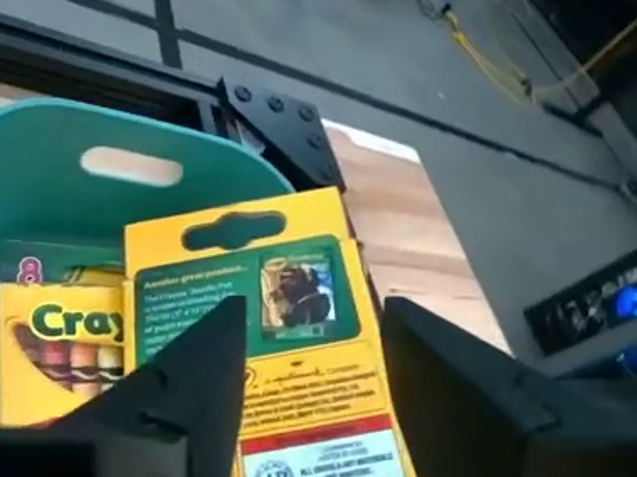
Prompt: Lateral offset direction of the teal tray seen at (31, 157) relative to the TCP: left or right?
Response: left

Prompt: Lateral offset direction of the yellow-and-green crayon box seen at (54, 360) relative to the TCP: left or right?
Response: left

Prompt: How far is it, along the gripper's heading, from the fingertips to the teal tray seen at (31, 157)? Report lengths in centimeters. A rough figure will do. Leave out the unit.
Response: 6

Prompt: what's the forward distance to the yellow-and-green crayon box seen at (54, 360) from the fingertips along the gripper's pointing direction
Report lengths in centimeters. A rough figure will do. Leave out the unit.
Response: 2

